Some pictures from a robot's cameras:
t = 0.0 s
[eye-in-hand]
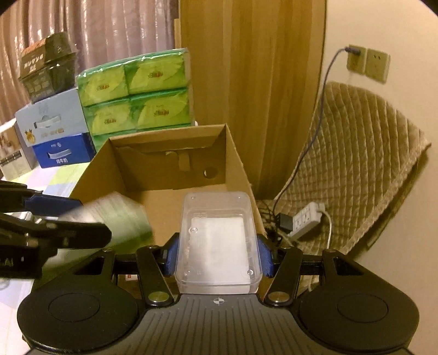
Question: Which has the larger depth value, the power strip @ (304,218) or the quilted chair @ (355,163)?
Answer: the power strip

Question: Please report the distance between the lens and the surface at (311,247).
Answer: 62.1 centimetres

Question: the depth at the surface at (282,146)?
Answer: 80.3 centimetres

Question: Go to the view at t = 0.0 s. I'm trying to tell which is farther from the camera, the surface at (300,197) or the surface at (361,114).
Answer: the surface at (300,197)

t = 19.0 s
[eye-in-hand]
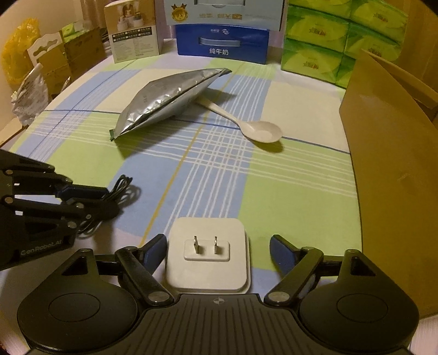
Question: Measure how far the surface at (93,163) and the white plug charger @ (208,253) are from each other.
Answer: 19.9 centimetres

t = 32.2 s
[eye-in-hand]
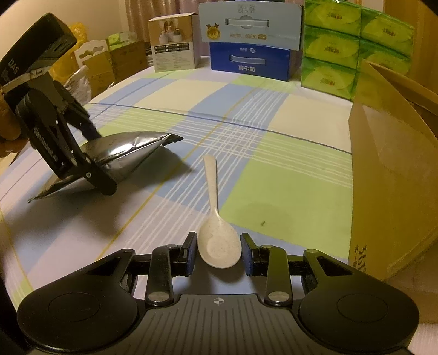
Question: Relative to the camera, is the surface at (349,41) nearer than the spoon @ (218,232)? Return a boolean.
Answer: false

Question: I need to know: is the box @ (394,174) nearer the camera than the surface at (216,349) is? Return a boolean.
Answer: false

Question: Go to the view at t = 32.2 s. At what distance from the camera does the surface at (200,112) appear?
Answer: 33.7 centimetres

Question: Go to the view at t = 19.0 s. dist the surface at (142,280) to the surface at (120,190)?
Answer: 13.9 centimetres

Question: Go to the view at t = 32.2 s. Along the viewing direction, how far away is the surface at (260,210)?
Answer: 19.2 centimetres

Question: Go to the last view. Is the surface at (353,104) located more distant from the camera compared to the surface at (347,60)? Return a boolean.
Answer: false

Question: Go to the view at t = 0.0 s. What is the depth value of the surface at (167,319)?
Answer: 4.7 centimetres

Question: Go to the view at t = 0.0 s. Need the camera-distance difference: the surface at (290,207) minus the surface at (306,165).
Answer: 10.5 centimetres

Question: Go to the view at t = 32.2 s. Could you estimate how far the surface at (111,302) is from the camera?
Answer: 4.9 centimetres

